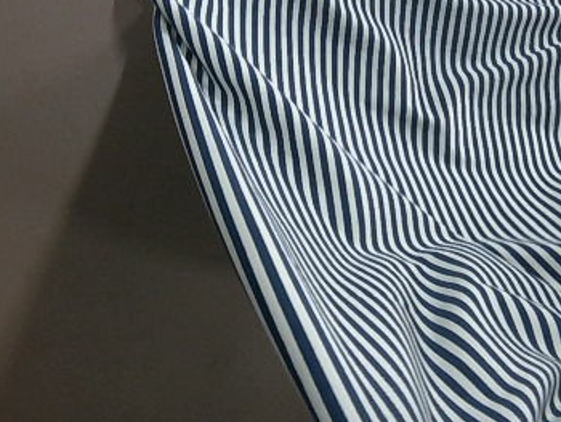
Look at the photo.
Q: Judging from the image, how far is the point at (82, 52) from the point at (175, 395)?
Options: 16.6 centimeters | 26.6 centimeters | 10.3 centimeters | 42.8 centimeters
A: 16.6 centimeters
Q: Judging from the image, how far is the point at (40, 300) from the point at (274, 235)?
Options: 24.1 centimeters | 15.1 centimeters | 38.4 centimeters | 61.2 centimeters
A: 15.1 centimeters
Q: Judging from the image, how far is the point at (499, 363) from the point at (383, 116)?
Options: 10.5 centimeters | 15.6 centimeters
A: 15.6 centimeters
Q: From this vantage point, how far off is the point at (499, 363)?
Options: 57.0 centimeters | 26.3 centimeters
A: 26.3 centimeters
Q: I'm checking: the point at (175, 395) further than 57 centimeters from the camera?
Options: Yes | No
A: No
